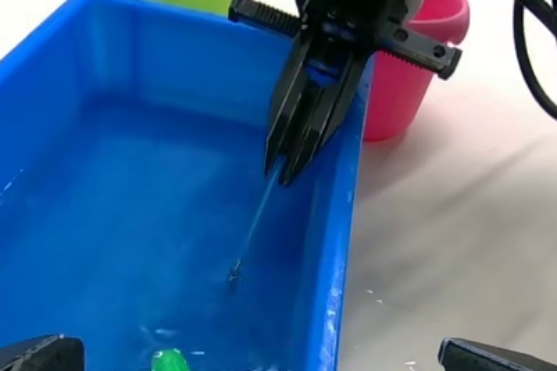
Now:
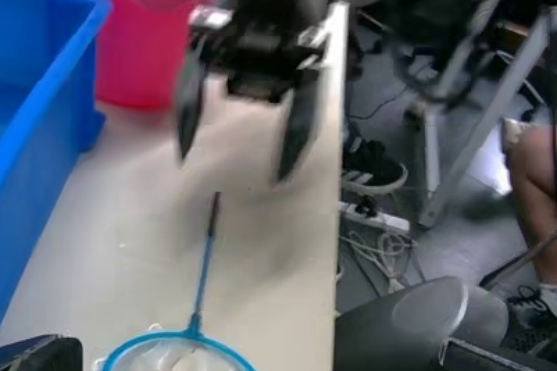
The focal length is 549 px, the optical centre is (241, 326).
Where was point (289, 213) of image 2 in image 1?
[528, 254]
